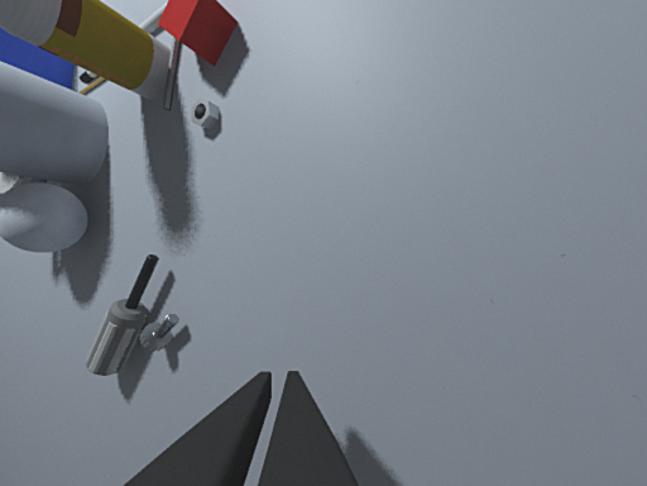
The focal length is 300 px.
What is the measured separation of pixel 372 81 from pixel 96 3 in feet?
0.569

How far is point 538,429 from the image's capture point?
117 millimetres

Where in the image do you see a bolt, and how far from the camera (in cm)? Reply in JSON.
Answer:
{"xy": [158, 334], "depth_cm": 20.1}

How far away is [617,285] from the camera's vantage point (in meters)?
0.108

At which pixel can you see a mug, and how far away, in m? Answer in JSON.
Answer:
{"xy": [49, 129], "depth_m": 0.223}

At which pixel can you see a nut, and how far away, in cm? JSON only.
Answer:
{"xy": [210, 115], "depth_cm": 19.3}

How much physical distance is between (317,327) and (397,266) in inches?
2.15

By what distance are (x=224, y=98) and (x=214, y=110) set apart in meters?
0.011

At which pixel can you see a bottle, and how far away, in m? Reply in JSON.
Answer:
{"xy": [91, 41], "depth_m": 0.179}

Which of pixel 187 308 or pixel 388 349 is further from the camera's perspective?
pixel 187 308

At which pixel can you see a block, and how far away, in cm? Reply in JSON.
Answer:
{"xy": [199, 25], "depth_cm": 18.0}

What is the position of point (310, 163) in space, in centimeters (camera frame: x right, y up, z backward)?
(-0.7, 4.4, -16.7)

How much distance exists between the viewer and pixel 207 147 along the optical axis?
0.203 metres

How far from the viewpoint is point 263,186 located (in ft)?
0.594

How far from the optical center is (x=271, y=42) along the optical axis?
0.182 meters

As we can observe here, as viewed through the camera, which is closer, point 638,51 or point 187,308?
point 638,51

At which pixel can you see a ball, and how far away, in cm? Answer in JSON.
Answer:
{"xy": [41, 218], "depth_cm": 22.4}

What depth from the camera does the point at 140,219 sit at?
0.234 metres

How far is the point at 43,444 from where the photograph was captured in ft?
0.957

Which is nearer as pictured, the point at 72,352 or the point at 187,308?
the point at 187,308

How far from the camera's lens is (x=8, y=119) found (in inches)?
8.00

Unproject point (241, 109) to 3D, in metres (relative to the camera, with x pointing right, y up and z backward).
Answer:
(-0.052, 0.085, -0.191)

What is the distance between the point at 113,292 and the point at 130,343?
0.174ft
